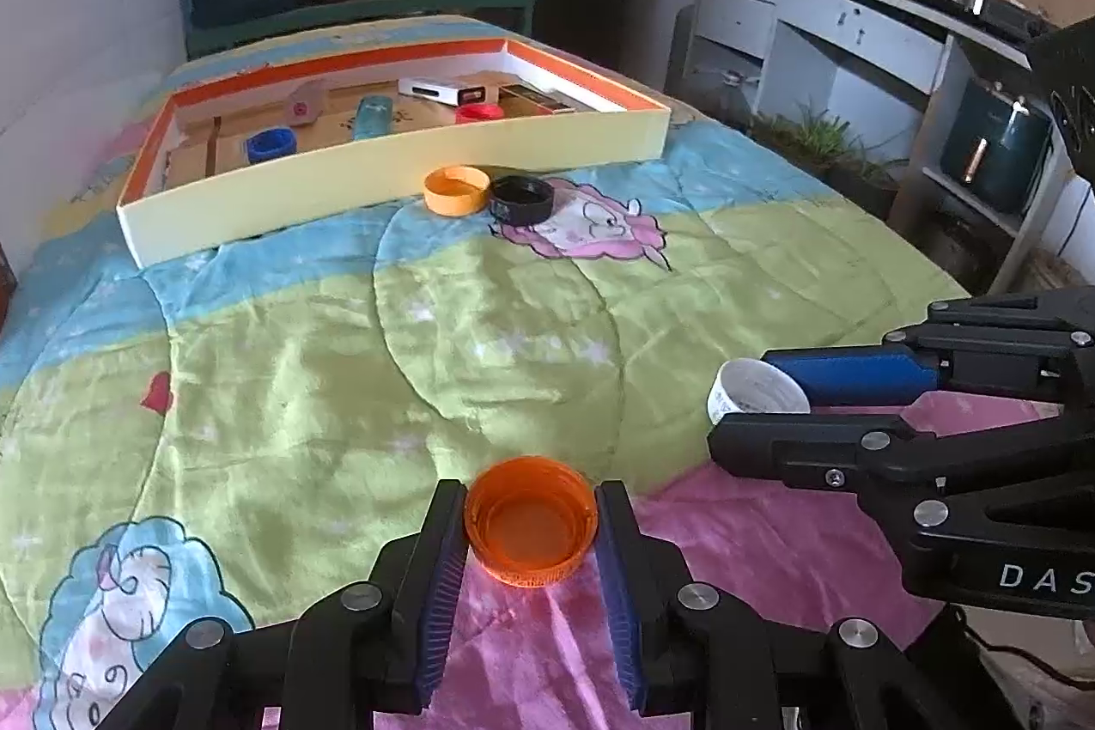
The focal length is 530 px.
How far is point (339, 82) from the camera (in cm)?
37.7
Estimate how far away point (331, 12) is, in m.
0.903
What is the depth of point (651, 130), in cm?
28.9
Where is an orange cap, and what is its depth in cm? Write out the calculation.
Location: (530, 531)
Endpoints: (519, 456), (545, 586)
Apparent size = sqrt((545 - 519)**2 + (586 - 456)**2) = 133 px
True size ~ 3.1 cm
Distance from the camera = focal length * true size / apparent size = 530 * 3.1 / 133 = 12.4 cm
